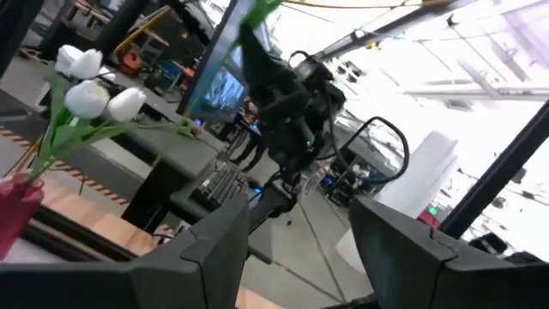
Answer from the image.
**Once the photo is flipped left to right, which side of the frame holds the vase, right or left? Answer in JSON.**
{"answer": "right"}

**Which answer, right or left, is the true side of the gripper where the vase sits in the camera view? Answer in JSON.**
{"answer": "left"}

